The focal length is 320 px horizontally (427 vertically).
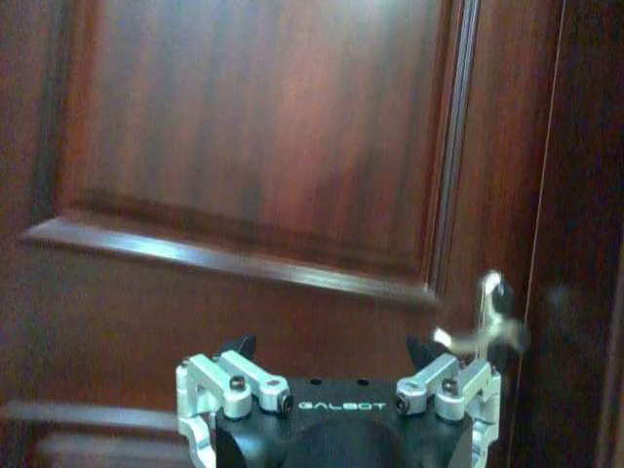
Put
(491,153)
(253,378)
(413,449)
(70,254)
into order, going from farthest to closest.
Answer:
(491,153)
(70,254)
(253,378)
(413,449)

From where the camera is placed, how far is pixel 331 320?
0.379 meters

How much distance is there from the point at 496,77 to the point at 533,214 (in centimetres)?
14.1

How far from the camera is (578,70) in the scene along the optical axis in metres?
0.371

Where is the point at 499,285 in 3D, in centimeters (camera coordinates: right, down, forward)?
(23.5, 4.7, 41.0)

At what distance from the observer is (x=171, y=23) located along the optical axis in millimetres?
348

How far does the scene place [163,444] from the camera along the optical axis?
1.155 ft

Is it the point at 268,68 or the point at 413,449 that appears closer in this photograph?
the point at 413,449

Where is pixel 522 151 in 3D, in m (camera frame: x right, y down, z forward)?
(0.268, -0.085, 0.414)

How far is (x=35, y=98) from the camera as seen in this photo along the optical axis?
32.6 cm

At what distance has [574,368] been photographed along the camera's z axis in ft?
1.115

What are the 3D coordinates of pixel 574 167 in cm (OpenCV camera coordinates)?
(29.4, -6.0, 36.2)

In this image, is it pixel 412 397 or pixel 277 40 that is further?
pixel 277 40

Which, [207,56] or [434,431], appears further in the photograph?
[207,56]

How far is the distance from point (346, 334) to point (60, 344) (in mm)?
314

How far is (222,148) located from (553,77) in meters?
0.415

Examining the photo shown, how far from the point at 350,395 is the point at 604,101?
397mm

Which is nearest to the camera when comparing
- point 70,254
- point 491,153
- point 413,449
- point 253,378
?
point 413,449

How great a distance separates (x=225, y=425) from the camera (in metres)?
0.117

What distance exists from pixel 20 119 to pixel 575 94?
614mm

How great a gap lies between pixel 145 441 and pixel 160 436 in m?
0.016

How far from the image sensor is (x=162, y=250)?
0.349 meters

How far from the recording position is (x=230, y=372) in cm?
13.9
